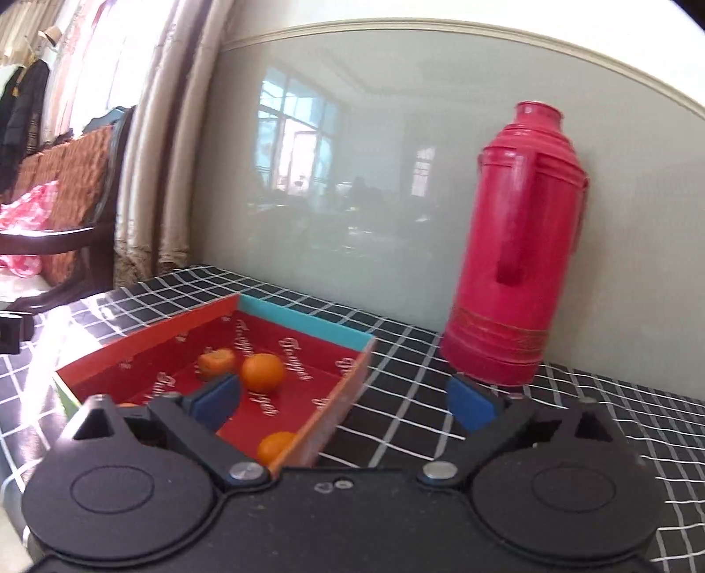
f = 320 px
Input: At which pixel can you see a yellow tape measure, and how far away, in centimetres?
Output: I can't find the yellow tape measure in this picture.
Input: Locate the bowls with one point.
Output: This photo doesn't show any bowls.
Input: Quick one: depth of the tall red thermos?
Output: about 30.6 cm
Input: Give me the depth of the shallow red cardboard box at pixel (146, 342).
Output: about 24.1 cm
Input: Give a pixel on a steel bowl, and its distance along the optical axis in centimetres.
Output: I'd need a view that shows the steel bowl, and this one doesn't.
